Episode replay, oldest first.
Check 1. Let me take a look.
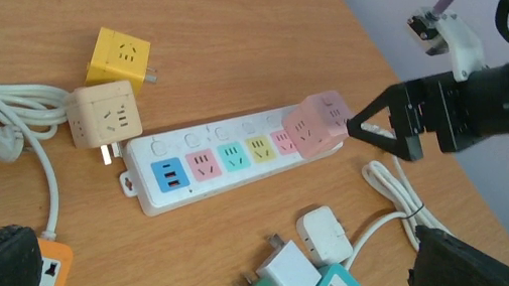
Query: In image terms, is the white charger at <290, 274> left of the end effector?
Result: No.
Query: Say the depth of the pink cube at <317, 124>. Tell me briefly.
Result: I'd estimate 47.1 centimetres.
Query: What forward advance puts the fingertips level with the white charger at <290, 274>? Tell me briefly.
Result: Around 21.9 centimetres forward.
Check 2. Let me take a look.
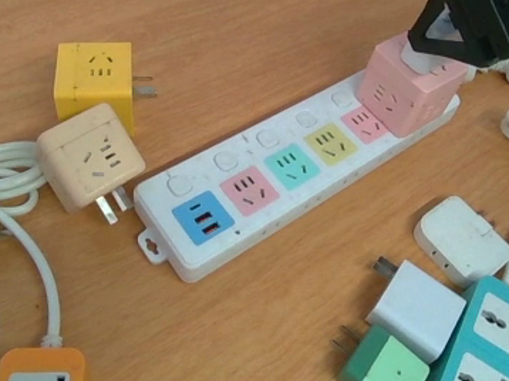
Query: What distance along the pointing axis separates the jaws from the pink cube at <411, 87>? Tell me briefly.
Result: I'd say 32.8 centimetres.
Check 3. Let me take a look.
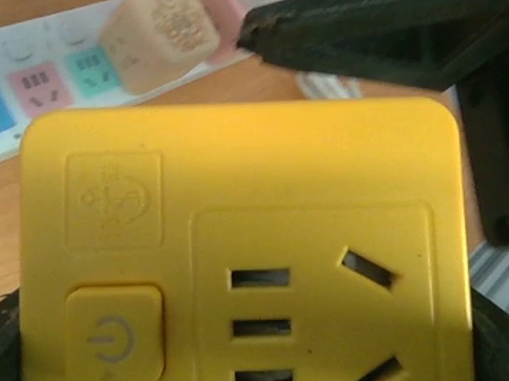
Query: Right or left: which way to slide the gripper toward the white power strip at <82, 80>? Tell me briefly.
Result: Hmm, left.
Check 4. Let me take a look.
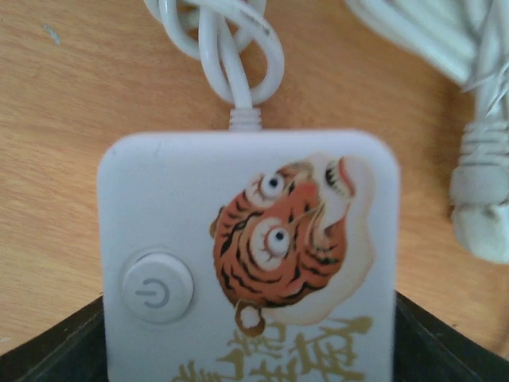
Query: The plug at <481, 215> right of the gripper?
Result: Yes.
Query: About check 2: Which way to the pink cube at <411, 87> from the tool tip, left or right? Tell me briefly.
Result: Easy: right.
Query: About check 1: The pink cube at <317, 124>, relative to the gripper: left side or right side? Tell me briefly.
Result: Right, judging by the image.
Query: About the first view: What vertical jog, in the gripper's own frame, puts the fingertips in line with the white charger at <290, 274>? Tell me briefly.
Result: Estimate: 25.6 centimetres down.
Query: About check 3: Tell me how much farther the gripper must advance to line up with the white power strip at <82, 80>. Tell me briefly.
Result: That'd be 28.2 centimetres.
